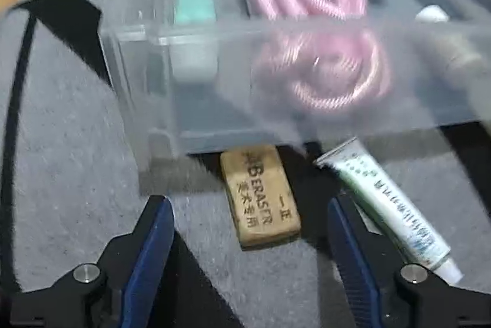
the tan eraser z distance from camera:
13.7 cm
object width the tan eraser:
2.5 cm
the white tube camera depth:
13.9 cm
